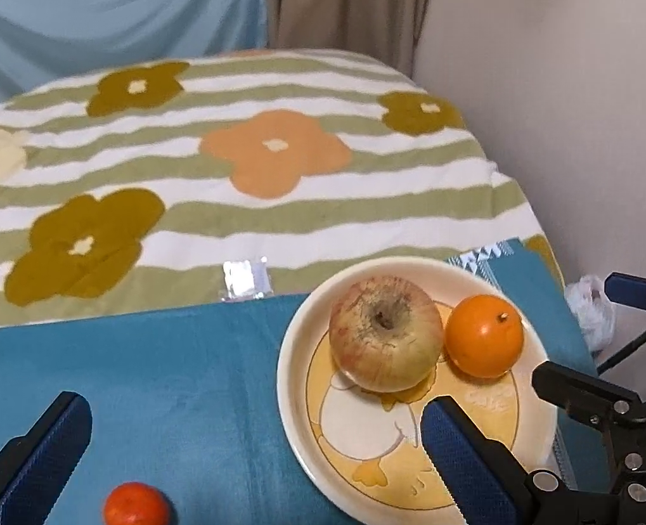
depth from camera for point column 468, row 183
Around 70.5 centimeters.
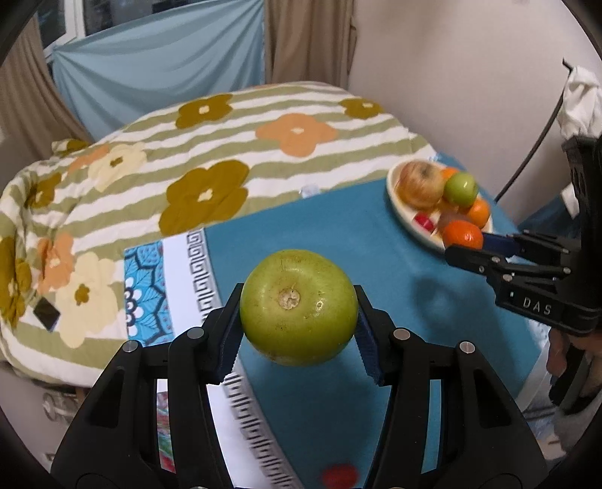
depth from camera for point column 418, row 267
Around 27.3 centimeters.
